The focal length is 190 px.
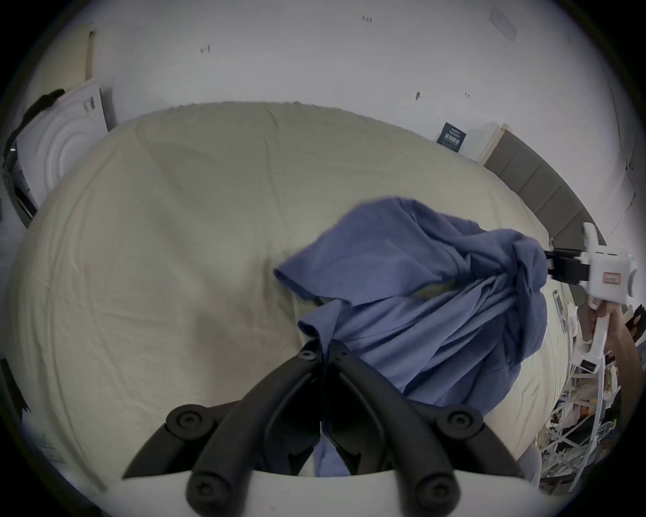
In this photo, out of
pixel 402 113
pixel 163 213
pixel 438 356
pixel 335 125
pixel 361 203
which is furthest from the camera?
pixel 402 113

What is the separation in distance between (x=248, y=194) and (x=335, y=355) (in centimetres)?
20.7

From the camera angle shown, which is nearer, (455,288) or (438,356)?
(438,356)

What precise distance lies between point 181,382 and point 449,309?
0.235 m

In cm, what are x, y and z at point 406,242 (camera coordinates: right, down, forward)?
(9.5, -1.9, 20.4)

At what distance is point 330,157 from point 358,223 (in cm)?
17.9

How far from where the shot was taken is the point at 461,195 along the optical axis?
375mm

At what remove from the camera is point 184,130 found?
31.5cm

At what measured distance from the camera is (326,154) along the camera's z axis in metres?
0.318

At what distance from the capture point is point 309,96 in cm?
64.2

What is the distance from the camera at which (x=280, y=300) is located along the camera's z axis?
0.513ft

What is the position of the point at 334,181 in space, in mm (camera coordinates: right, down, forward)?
(17, -115, 267)

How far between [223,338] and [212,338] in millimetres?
10

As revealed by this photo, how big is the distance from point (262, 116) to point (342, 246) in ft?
1.542

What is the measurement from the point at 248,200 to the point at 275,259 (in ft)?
0.297

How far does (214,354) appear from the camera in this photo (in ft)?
0.398

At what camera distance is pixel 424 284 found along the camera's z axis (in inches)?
7.22

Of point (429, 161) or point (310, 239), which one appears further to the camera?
point (429, 161)

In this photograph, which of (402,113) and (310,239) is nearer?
(310,239)

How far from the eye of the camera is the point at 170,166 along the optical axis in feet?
0.733

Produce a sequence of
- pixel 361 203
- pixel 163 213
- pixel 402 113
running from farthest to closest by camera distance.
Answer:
1. pixel 402 113
2. pixel 361 203
3. pixel 163 213

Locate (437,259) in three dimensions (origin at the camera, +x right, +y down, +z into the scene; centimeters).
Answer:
(13.3, 0.0, 19.8)

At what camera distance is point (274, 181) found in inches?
9.42
